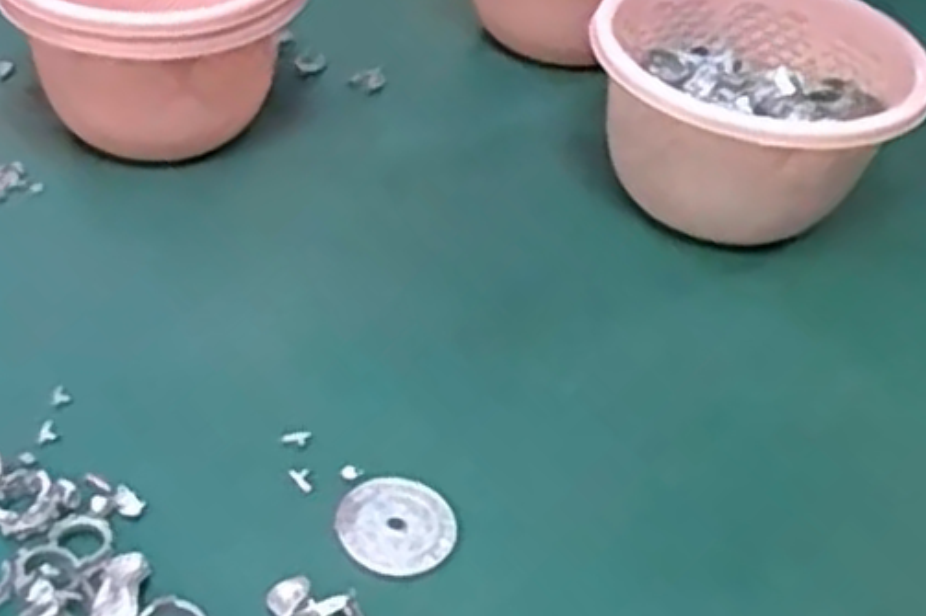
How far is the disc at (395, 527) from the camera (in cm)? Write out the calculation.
Endpoints: (333, 527), (458, 527)
Physical span ≈ 4.6 cm
Span in pixels = 458 - 333 = 125 px
Focal length ≈ 1200 px
Distance = focal length × physical span / span in pixels = 1200 × 4.6 / 125 = 44.2 cm
